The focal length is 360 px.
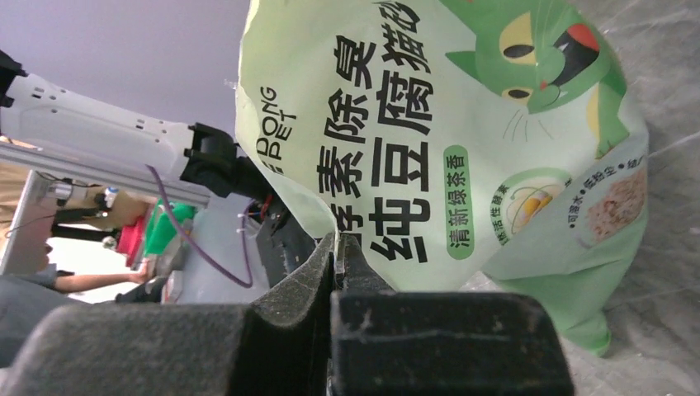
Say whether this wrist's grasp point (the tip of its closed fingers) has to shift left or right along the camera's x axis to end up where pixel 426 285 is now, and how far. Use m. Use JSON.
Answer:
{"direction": "right", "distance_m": 0.035}

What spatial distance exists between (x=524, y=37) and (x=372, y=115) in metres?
0.084

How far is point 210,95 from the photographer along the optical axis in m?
0.776

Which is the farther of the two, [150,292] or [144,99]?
[150,292]

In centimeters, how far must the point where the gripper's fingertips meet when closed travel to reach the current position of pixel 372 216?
1.8

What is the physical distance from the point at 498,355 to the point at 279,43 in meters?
0.166

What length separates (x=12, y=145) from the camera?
67.6cm

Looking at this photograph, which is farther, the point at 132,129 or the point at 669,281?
the point at 132,129

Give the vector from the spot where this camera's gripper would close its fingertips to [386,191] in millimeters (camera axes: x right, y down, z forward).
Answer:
(19, -21, 11)

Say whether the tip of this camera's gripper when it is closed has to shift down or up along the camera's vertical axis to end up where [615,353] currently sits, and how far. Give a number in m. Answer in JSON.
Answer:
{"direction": "down", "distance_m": 0.071}

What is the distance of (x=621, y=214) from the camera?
0.166 meters

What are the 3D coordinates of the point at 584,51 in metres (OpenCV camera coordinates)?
(0.104, -0.066, 0.162)

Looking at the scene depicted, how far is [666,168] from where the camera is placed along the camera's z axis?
205mm

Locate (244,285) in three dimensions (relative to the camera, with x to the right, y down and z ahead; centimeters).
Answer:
(-18.2, 14.6, 58.3)

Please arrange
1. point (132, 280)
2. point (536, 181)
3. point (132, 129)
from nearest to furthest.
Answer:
point (536, 181) → point (132, 129) → point (132, 280)

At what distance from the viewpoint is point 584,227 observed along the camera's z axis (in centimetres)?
16.8

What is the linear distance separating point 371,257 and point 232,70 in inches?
28.71

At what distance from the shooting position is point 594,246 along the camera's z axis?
174mm

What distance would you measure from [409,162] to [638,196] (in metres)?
0.109

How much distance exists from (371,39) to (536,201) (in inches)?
4.27

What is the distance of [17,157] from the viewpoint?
678 millimetres

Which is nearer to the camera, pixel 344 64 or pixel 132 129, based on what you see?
pixel 344 64

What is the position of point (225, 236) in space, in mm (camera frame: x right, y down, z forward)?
(-265, 81, 725)

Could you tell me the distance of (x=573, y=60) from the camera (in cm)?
16.3

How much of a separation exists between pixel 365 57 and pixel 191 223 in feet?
3.010

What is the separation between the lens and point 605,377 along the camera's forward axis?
20.1 centimetres

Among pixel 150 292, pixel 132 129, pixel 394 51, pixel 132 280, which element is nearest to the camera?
pixel 394 51
